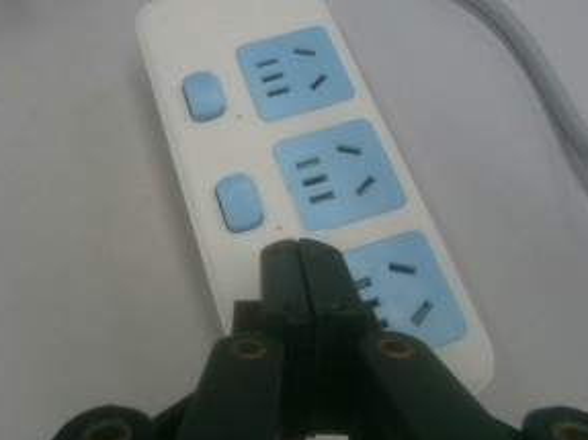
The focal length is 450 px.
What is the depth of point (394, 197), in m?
0.14
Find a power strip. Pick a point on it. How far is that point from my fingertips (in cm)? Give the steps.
Where the fingertips would meet: pixel (292, 271), depth ~ 11.2 cm
Power strip: pixel (291, 170), depth ~ 14.1 cm
Ahead = object depth - fingertip depth = 14.1 - 11.2 = 2.9 cm
Right of the fingertips ~ 0.2 cm
Down from the fingertips ~ -3.0 cm
Distance = sqrt(ahead**2 + right**2 + down**2) = sqrt(2.9**2 + 0.2**2 + (-3.0)**2) = 4.2 cm
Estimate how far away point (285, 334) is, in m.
0.08
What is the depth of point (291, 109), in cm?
14.9
